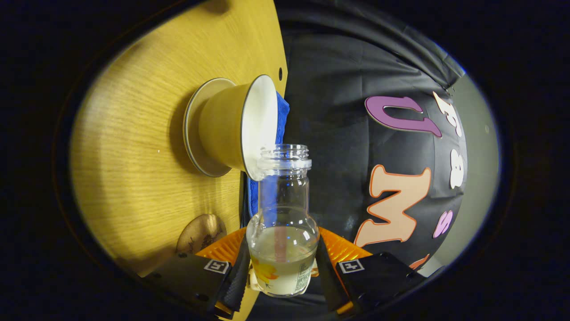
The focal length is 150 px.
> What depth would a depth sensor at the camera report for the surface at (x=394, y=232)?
Estimated at 15.5 inches.
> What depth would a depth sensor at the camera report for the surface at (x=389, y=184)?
Depth: 16.4 inches.
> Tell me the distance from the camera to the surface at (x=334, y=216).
The surface at (x=334, y=216) sits about 17.8 inches away.
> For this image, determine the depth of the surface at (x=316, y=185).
About 18.8 inches.
